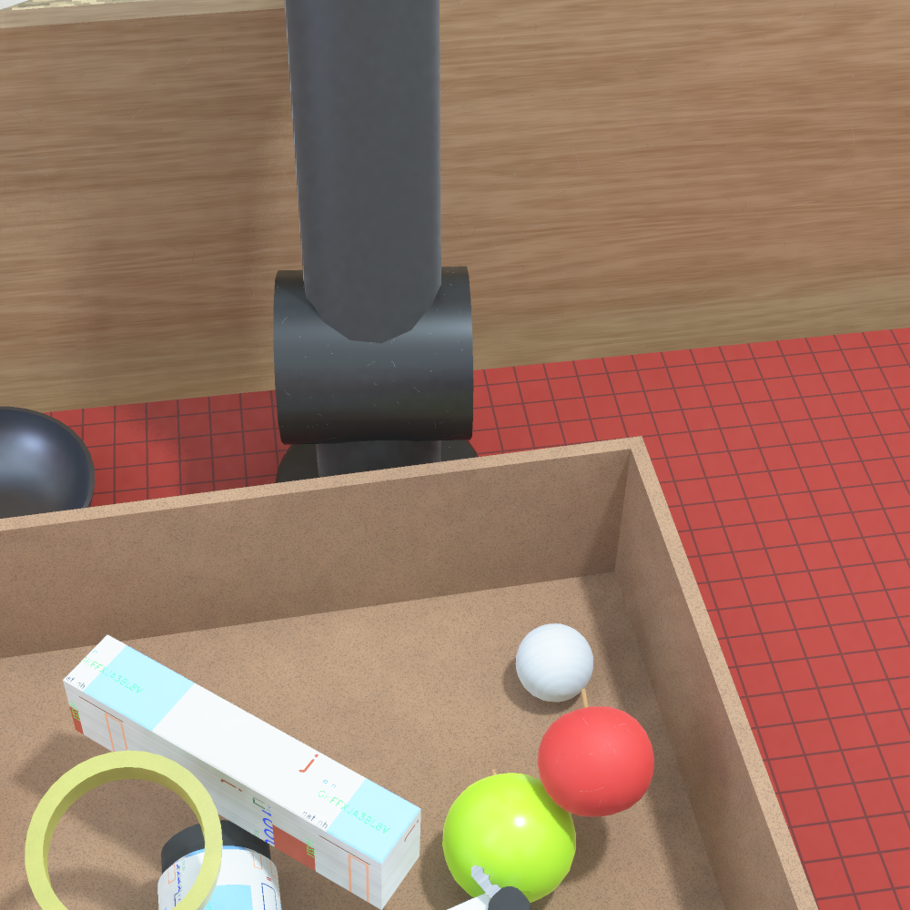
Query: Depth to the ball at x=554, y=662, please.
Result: 0.892 m
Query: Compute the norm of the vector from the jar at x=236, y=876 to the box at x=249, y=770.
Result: 0.057 m
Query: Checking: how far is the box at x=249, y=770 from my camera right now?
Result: 0.768 m
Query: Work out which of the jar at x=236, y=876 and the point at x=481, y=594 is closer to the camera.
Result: The jar at x=236, y=876
